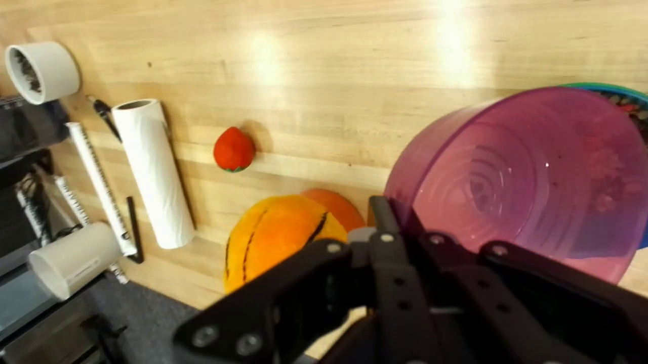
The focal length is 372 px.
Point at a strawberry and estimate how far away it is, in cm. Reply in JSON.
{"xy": [234, 148], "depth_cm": 40.4}
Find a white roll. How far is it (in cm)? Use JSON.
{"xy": [152, 171], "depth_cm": 48.4}
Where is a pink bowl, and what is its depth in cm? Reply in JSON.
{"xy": [481, 177], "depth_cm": 20.7}
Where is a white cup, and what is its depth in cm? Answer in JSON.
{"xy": [43, 73], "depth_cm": 50.2}
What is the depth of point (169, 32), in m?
0.416
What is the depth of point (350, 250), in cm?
12.0
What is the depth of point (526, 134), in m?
0.190
